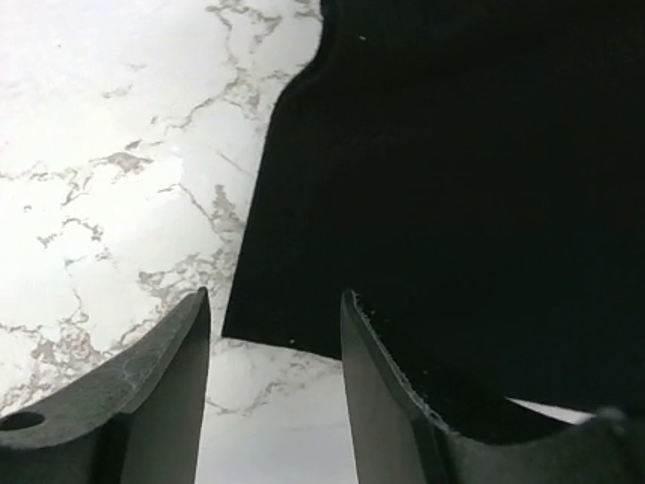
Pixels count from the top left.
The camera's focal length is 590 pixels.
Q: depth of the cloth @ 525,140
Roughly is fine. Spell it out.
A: sixteen centimetres
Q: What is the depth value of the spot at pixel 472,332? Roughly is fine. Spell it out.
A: eighteen centimetres
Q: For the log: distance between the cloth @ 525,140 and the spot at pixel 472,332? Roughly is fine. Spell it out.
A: six centimetres
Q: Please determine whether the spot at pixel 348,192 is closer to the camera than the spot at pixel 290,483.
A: yes
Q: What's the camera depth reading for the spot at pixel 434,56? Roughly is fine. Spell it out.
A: sixteen centimetres
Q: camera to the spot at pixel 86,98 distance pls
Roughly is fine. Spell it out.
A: fifteen centimetres
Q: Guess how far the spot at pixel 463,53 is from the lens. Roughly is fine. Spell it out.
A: sixteen centimetres
